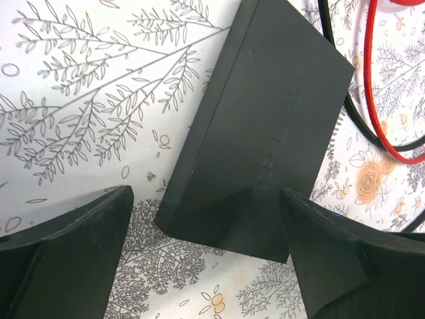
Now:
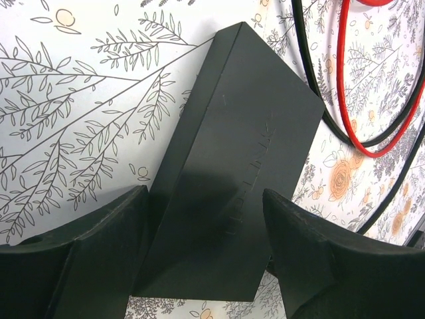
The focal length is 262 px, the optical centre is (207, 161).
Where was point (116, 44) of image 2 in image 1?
[149, 20]
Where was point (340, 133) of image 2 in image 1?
[369, 132]
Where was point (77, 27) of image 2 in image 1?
[116, 3]
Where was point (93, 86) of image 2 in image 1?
[126, 54]
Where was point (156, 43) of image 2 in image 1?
[184, 23]
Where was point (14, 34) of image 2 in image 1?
[65, 3]
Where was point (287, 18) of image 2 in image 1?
[312, 12]
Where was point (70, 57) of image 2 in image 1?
[108, 27]
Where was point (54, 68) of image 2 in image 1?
[94, 35]
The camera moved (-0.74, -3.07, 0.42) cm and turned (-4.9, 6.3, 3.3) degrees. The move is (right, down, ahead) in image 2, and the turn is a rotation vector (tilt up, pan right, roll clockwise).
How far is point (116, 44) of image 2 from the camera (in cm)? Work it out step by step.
In image 1: (149, 20)
Lens distortion: small
Corrected for the turn = (149, 20) rotated by (4.9, -6.3, -3.3) degrees = (104, -11)
Shift in y = -11 − 44 = -55 px
Pixels from centre = -11 − 161 = -172 px
Depth = (focal length × move down − pixels from centre × move ahead) ÷ shift = (262 × (-3.07) − (-172) × 0.42) ÷ (-55) = (-804.34 − (-72.24)) ÷ (-55) = -732.1 ÷ (-55) = 13.3 cm
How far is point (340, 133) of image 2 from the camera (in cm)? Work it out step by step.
In image 1: (369, 132)
Lens distortion: small
Corrected for the turn = (369, 132) rotated by (4.9, -6.3, -3.3) degrees = (331, 103)
Shift in y = 103 − 133 = -30 px
Pixels from centre = 103 − 161 = -58 px
Depth = (focal length × move down − pixels from centre × move ahead) ÷ shift = (262 × (-3.07) − (-58) × 0.42) ÷ (-30) = (-804.34 − (-24.36)) ÷ (-30) = -779.98 ÷ (-30) = 26.0 cm
